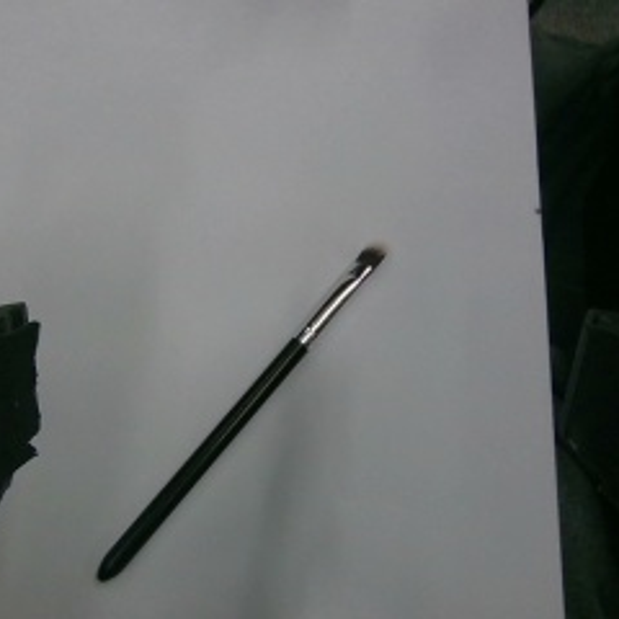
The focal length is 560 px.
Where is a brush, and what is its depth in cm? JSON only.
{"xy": [243, 416], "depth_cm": 19.8}
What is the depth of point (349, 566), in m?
0.185
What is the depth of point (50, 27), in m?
0.257
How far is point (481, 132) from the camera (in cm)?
24.2
